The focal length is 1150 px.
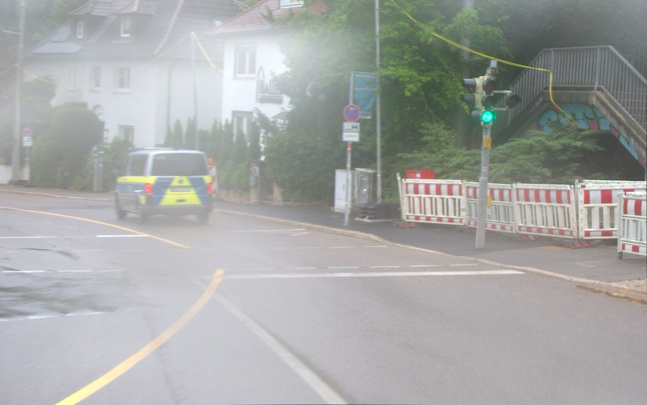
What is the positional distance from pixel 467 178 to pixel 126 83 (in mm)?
33128

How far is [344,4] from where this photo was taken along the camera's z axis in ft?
110

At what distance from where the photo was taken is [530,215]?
899 inches

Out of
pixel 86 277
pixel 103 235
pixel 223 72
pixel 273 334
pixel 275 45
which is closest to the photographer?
pixel 273 334

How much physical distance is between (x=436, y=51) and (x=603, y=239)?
10.5 meters

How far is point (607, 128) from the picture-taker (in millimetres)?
26382

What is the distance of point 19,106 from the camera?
5803cm

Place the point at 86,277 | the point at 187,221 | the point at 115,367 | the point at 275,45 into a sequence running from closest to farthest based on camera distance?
the point at 115,367, the point at 86,277, the point at 187,221, the point at 275,45

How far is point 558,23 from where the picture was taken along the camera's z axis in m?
29.9

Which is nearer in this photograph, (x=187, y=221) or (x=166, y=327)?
(x=166, y=327)

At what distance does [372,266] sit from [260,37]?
2853cm

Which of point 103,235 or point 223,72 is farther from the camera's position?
point 223,72

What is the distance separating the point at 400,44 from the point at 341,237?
8.27m

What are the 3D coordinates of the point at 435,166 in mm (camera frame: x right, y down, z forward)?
(2731, -747, 27579)

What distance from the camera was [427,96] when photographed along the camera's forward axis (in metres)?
30.3

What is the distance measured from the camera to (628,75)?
95.1 feet

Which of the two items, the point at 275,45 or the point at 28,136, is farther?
the point at 28,136

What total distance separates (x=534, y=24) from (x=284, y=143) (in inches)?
370

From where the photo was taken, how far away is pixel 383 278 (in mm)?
16611

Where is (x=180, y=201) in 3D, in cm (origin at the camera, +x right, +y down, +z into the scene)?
(-354, 8, 2894)

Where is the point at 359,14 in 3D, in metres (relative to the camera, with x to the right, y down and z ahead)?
(1.01, -4.81, 30.48)

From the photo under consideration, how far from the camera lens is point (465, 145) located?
99.9 ft

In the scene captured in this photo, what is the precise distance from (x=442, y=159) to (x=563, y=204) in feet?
20.7
